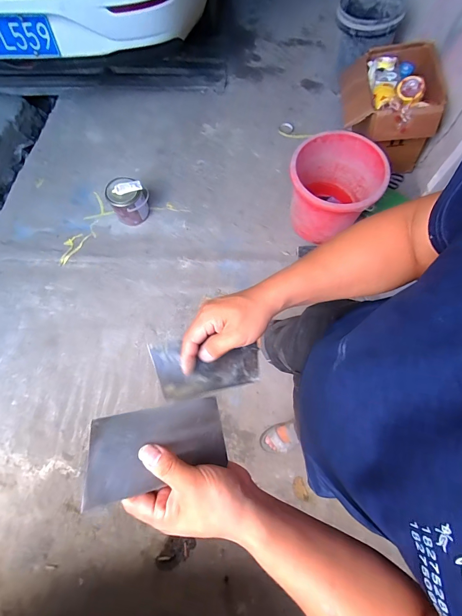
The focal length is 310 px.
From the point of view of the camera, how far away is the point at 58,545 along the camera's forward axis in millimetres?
1241

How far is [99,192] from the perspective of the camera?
5.455ft

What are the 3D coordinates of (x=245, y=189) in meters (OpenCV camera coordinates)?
(0.078, -0.647, 1.674)

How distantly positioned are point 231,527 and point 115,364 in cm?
119.5

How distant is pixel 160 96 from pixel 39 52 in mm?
756

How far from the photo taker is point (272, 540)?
278 millimetres

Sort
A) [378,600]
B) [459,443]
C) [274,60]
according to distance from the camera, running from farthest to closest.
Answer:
[274,60] → [378,600] → [459,443]

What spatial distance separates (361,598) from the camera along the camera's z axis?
10.70 inches

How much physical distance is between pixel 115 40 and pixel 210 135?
633mm

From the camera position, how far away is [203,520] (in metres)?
0.27

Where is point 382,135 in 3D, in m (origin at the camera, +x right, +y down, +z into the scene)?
(0.688, -0.780, 1.394)

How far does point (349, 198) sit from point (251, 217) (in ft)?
1.64

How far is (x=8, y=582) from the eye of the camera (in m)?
1.21

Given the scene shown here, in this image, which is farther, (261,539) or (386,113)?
(386,113)

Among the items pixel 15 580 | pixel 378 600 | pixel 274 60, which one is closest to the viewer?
pixel 378 600

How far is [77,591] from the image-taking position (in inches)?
46.98

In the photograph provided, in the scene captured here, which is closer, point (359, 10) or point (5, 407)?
point (5, 407)

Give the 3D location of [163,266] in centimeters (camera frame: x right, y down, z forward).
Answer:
(-32.2, -19.9, 147.2)

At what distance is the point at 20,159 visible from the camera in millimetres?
2037

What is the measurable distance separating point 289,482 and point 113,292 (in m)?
1.13

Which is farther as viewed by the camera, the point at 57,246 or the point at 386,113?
the point at 57,246

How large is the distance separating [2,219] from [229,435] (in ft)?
5.34

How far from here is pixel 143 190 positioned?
151.1 cm
